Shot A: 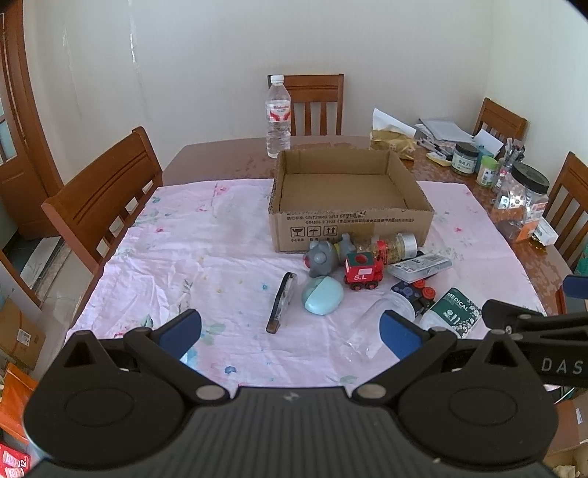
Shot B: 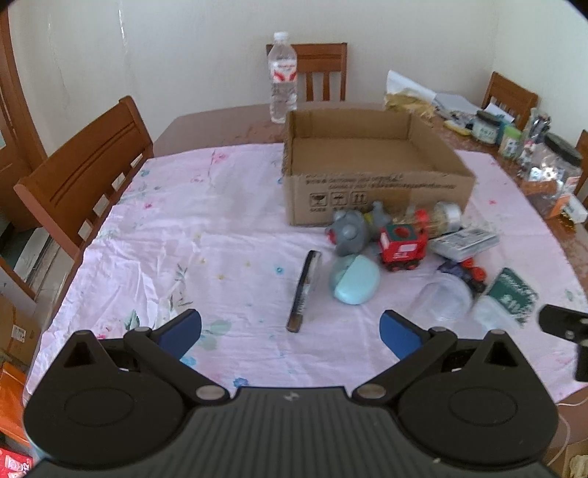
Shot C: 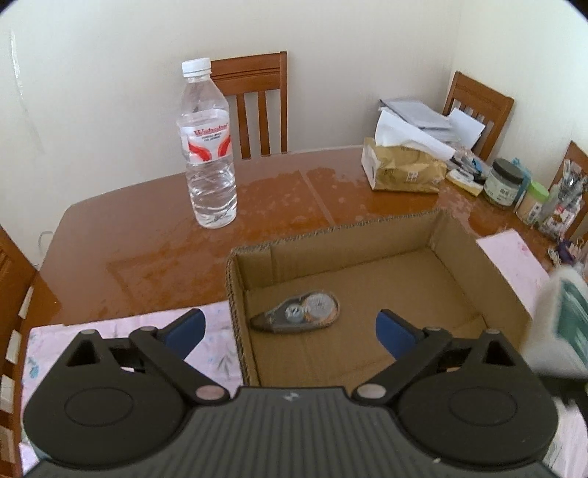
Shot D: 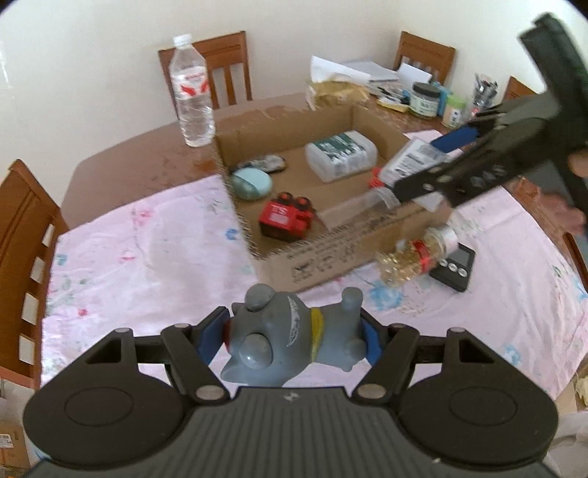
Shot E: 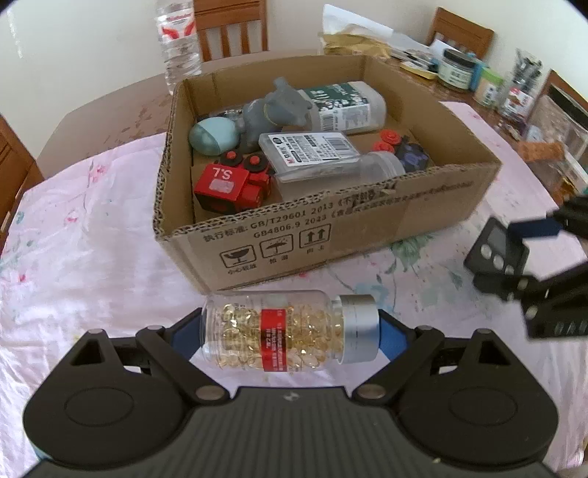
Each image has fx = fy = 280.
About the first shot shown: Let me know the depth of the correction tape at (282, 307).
Close to 0.328 meters.
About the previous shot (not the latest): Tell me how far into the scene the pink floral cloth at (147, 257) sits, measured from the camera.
I'd say 0.312 meters.
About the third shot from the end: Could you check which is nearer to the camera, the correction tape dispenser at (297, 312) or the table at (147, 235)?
That's the correction tape dispenser.
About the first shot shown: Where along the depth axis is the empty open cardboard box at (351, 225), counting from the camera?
Its depth is about 0.395 meters.
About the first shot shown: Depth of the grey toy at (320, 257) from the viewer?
Roughly 0.377 meters.
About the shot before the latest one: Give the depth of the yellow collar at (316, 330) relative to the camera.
The yellow collar at (316, 330) sits about 0.124 meters away.
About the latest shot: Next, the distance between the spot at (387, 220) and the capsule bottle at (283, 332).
It's about 0.105 meters.
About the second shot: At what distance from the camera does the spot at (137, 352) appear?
About 0.075 meters.
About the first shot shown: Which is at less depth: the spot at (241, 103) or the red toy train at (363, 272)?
Going with the red toy train at (363, 272).
